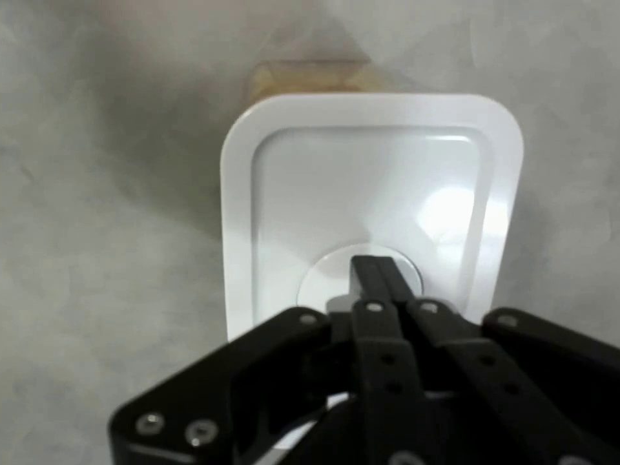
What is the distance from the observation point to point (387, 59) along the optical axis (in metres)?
0.302

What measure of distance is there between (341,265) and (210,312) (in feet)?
0.742

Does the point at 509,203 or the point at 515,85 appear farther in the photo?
the point at 515,85

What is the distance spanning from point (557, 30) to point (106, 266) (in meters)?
0.346

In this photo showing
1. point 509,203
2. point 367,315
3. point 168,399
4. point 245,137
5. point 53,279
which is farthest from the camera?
point 53,279

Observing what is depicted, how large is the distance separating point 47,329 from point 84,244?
0.088m

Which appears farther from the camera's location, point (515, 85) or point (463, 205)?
point (515, 85)

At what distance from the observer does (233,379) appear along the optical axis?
9.6cm

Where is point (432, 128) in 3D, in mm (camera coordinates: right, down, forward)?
(40, -34, 158)

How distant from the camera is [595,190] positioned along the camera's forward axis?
363mm

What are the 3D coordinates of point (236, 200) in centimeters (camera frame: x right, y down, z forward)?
(-2.5, -1.1, 16.0)

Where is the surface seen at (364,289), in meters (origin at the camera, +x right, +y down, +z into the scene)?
(0.016, 0.017, 0.141)

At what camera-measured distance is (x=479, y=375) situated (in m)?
0.094

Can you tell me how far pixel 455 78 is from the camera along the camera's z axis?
31.2 centimetres

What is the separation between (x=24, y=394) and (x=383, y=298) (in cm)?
39.2

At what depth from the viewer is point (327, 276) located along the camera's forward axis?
0.180 m

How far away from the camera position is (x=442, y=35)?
29.9 centimetres

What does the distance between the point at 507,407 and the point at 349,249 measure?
0.096 meters

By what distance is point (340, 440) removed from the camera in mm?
84

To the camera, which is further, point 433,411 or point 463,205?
point 463,205

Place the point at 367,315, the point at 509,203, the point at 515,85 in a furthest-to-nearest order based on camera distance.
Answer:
1. the point at 515,85
2. the point at 509,203
3. the point at 367,315

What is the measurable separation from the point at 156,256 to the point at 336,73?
0.606 ft

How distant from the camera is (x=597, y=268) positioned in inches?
15.60
